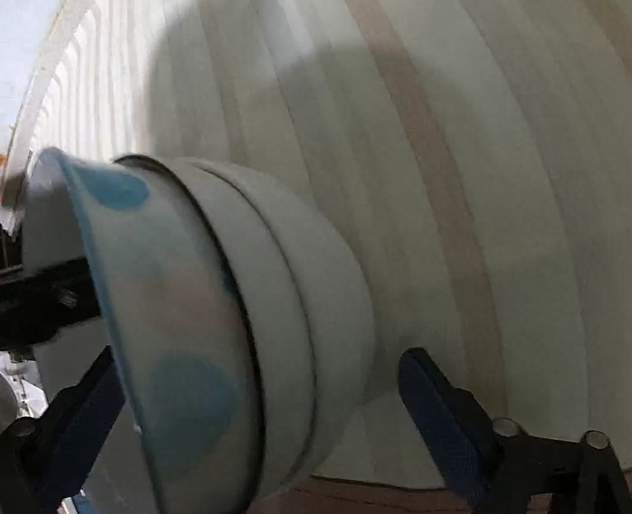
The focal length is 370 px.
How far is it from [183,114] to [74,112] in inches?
9.57

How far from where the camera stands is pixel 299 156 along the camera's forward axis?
0.14 meters

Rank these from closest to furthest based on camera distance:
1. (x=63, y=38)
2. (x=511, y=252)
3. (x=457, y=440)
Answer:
(x=457, y=440) < (x=511, y=252) < (x=63, y=38)

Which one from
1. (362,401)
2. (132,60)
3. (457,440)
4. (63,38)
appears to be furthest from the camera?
(63,38)

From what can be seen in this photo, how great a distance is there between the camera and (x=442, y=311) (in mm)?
111

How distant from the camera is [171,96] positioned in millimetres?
193

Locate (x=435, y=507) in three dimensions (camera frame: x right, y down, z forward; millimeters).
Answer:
(49, 94, 111)

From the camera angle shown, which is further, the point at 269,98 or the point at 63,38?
the point at 63,38

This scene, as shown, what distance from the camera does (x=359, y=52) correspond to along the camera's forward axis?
120 mm

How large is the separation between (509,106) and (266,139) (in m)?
0.10

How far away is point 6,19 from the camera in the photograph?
24.3 cm

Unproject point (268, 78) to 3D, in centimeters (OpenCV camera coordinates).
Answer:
(-1.9, -7.8, 14.7)

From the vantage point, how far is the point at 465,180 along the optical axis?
0.10m

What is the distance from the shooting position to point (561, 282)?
8.8 centimetres

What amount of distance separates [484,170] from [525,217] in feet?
0.06

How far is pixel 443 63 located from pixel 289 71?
0.07 m

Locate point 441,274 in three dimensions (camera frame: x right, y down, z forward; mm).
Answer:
(40, 6, 111)

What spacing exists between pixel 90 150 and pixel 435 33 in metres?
0.31

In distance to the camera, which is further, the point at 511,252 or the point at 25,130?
the point at 25,130

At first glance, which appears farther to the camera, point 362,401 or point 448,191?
point 362,401

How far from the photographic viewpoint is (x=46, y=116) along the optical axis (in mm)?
415

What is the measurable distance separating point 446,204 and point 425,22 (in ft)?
0.21

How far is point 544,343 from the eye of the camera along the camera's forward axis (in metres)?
0.09
